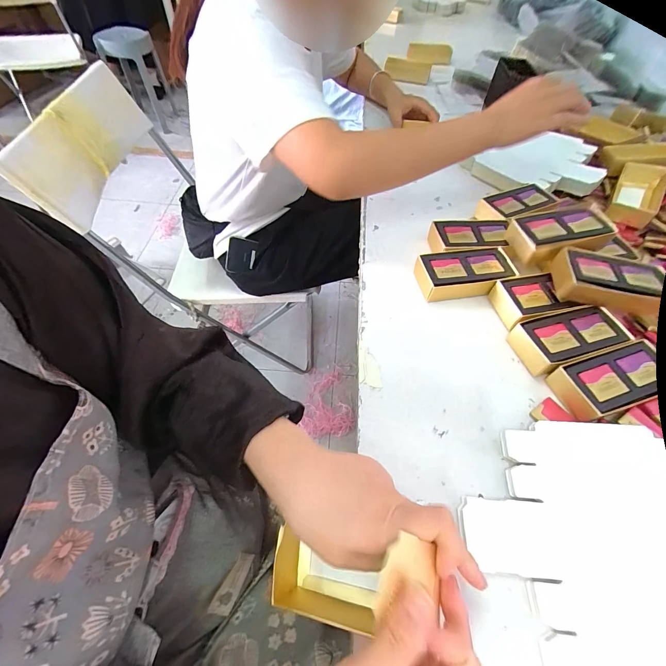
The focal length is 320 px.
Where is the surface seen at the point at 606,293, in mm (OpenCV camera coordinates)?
(301, -44, 356)

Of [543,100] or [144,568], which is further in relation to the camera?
[543,100]

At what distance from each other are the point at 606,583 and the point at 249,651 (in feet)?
1.01

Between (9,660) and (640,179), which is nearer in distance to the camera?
(9,660)

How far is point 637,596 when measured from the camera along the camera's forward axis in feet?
0.81

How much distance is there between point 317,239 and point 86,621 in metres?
0.62

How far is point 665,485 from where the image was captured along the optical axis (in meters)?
0.28

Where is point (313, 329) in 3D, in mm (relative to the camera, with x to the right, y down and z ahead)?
(-76, -13, 1275)

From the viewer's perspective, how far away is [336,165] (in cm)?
41.3

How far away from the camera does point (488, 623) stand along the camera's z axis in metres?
0.24

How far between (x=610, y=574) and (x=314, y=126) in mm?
511

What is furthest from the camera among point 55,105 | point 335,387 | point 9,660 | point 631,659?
point 335,387

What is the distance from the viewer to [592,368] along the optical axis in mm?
330

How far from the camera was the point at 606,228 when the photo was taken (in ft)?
1.31

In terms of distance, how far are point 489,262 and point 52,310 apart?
43.8 centimetres

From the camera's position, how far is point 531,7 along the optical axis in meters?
1.06

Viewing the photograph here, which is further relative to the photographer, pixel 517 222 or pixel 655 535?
pixel 517 222

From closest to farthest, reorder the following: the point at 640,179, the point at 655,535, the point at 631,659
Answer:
the point at 631,659 < the point at 655,535 < the point at 640,179

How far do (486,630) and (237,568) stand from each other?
0.23 m

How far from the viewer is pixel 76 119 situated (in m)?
0.70

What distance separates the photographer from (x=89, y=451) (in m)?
0.23

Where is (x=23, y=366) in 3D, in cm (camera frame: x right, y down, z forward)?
(-18.7, 2.0, 19.6)

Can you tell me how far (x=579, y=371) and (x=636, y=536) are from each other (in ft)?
0.47
